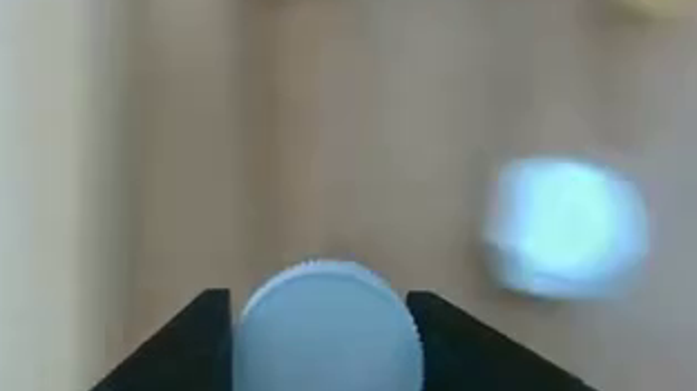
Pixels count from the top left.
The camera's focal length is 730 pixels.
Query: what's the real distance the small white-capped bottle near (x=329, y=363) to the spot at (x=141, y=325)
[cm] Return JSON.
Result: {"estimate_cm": 29.6}
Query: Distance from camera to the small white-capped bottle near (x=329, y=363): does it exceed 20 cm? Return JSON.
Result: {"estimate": false}
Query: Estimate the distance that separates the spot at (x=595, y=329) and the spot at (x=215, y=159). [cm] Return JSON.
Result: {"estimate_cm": 19.6}
